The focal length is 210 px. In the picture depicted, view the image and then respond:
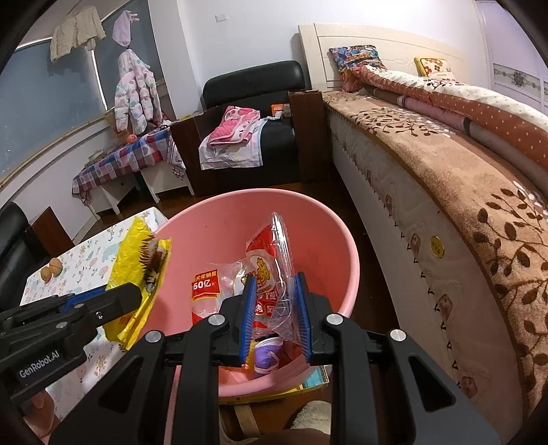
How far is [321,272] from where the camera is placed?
247 millimetres

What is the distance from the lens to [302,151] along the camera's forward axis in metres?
1.14

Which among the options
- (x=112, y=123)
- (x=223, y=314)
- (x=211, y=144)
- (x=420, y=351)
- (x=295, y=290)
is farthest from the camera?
(x=112, y=123)

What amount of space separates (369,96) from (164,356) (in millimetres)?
1262

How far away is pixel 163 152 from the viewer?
120.8 centimetres

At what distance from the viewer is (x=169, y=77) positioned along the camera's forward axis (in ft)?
4.41

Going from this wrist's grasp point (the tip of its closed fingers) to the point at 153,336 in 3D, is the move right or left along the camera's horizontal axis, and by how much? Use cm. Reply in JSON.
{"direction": "left", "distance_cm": 4.7}

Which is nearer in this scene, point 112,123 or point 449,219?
point 449,219

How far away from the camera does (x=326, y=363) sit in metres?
0.06

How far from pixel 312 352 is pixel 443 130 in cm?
62.7

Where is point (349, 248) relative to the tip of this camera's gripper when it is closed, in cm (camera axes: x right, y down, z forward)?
(5.6, -1.9, 2.6)

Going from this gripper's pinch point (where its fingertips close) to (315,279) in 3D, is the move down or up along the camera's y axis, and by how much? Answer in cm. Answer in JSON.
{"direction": "down", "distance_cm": 3.2}

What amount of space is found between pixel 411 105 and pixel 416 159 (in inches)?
19.93

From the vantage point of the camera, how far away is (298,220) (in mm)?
244

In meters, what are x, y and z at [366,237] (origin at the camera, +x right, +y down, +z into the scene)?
(0.385, 0.048, 0.832)

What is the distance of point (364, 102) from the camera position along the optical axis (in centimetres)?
77.7

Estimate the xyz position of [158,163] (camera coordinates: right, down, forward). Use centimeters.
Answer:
(-82.6, -44.5, 128.8)

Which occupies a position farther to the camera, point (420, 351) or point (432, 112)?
point (432, 112)

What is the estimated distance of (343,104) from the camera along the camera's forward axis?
84.2cm

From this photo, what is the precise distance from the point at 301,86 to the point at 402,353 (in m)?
1.71

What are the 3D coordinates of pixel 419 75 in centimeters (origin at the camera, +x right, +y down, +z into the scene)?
(124.3, -129.2, 113.6)

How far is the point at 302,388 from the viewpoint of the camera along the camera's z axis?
255 mm

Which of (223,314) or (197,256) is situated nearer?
(223,314)

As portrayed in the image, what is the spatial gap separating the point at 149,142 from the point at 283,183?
0.95 metres

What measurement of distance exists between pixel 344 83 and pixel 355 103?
559 mm

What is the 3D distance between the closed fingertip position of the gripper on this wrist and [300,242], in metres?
0.14

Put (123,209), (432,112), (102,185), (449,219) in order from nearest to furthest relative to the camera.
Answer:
(449,219), (432,112), (102,185), (123,209)
